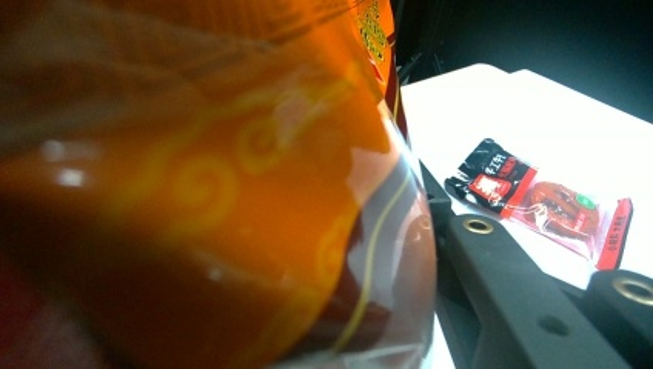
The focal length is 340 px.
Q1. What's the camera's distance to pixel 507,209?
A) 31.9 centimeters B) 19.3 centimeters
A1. A

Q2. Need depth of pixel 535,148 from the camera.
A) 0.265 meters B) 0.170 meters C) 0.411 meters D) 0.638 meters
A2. C

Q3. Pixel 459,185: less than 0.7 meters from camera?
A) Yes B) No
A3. A

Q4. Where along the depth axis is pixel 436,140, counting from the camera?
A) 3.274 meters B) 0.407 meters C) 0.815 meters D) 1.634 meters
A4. B

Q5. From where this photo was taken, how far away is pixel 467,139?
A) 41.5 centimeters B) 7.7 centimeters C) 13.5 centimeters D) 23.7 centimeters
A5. A

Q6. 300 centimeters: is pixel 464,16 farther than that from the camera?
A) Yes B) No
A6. B

